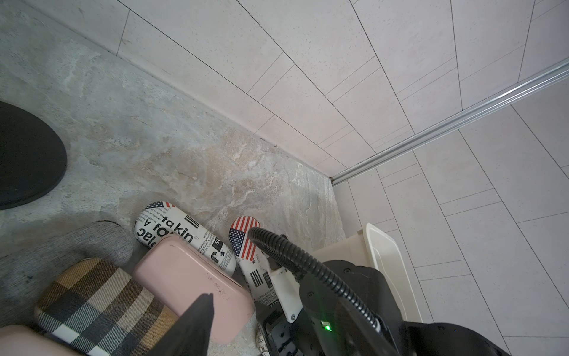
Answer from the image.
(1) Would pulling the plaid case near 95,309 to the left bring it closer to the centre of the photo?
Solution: no
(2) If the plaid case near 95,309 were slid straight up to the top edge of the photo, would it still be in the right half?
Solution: no
